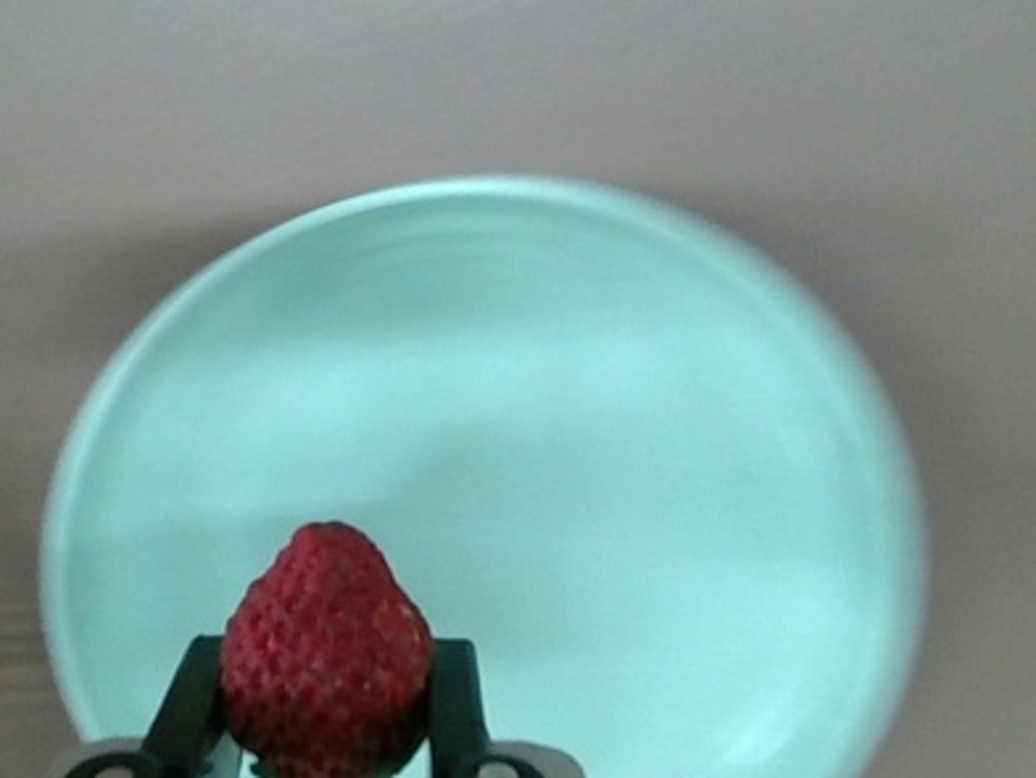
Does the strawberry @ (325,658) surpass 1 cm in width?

yes

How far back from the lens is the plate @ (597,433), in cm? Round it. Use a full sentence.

The distance from the camera to the plate @ (597,433) is 25 cm.

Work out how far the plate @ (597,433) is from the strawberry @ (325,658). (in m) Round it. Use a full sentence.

In the real scene, the plate @ (597,433) and the strawberry @ (325,658) are separated by 0.13 m, point to point.

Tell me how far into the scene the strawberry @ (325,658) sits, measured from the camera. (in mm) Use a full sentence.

From the lens, the strawberry @ (325,658) is about 137 mm away.

